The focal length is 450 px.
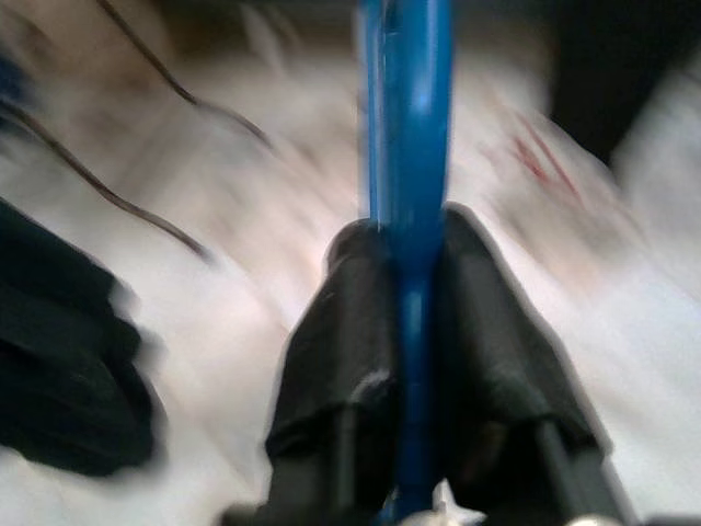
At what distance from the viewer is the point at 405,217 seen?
0.071 m

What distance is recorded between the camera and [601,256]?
37.16 inches

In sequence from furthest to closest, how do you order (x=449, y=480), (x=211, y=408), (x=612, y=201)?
(x=612, y=201)
(x=211, y=408)
(x=449, y=480)

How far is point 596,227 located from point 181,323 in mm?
929

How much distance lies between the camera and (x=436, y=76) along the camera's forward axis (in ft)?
0.220

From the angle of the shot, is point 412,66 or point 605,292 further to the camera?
point 605,292

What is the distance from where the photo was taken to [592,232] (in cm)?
98.3

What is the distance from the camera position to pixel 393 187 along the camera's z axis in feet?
0.235

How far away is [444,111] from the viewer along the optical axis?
0.068 metres

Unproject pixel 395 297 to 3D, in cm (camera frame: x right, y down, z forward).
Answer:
(0.7, 0.6, 7.2)

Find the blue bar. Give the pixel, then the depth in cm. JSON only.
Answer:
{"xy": [408, 164], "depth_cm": 6.9}

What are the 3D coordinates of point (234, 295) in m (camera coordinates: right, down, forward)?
(-0.244, 0.077, 0.932)

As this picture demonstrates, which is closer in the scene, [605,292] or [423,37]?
[423,37]

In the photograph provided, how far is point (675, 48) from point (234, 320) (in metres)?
1.025

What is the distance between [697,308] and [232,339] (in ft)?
3.045

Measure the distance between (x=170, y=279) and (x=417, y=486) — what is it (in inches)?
38.55

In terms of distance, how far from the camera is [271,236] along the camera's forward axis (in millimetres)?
1020

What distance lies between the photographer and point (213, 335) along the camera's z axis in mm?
889
